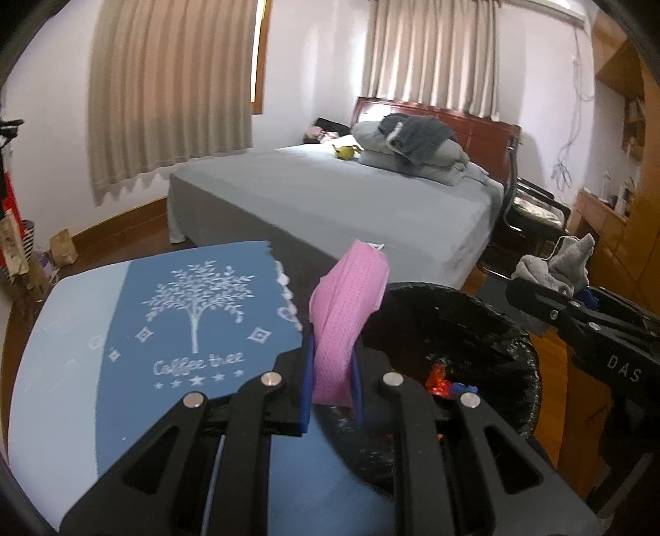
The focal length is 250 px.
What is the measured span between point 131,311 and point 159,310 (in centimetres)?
6.0

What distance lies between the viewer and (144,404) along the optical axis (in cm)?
21.4

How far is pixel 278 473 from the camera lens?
0.19 m

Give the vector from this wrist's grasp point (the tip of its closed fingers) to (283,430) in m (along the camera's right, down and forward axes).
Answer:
(-0.014, 0.013, -0.067)

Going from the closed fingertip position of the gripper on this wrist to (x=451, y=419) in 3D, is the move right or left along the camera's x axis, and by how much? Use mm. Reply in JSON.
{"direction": "right", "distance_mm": 36}

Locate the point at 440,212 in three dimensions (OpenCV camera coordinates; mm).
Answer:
(432, -232, 931)

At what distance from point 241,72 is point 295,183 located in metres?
1.70

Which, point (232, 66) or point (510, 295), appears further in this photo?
point (232, 66)

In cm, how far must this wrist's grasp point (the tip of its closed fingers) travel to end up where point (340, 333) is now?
2.4

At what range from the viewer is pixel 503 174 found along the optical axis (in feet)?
5.75

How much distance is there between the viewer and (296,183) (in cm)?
109.6

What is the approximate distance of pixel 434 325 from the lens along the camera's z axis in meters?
0.43

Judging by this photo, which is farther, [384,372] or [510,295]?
[510,295]

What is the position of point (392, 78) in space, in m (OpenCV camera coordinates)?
(0.637, -2.022, 2.051)

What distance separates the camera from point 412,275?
23.22 inches

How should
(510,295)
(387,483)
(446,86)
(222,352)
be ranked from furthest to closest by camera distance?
(446,86) → (222,352) → (387,483) → (510,295)

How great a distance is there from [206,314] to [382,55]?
117.62 inches

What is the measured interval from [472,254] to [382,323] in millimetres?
893

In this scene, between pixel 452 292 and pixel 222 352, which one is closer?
pixel 222 352

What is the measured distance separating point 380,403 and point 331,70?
11.648 ft

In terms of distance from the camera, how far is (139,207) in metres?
1.65

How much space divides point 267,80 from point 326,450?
292.3 cm

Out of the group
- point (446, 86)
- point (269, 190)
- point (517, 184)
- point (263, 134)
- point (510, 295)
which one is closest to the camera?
point (510, 295)

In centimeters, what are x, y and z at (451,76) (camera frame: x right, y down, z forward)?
(111.9, -182.1, 166.3)

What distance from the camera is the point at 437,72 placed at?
1732 millimetres

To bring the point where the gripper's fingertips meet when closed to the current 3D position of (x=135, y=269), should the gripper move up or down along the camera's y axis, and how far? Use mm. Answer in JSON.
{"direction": "up", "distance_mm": 38}

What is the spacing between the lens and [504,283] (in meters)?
1.38
